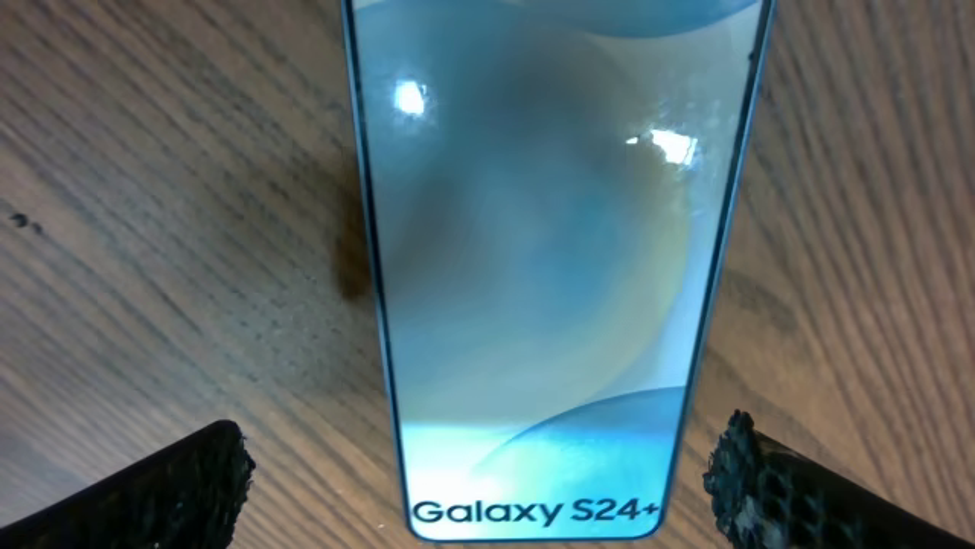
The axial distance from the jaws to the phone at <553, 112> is 2.7cm.
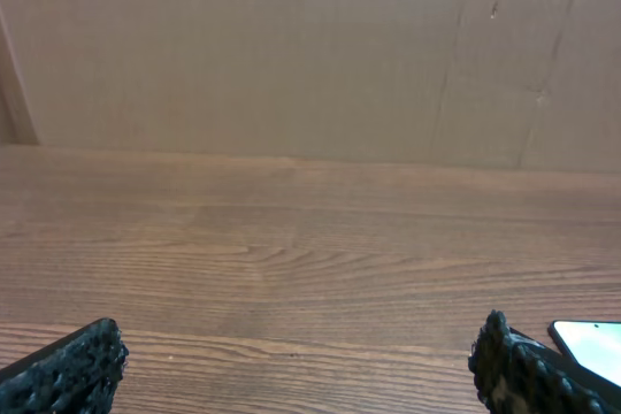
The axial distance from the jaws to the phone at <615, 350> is 14.2cm.
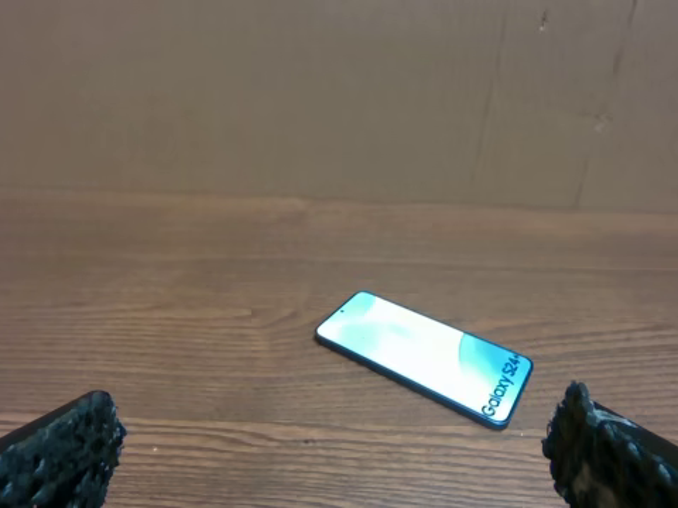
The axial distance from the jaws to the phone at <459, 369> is 19.6cm.
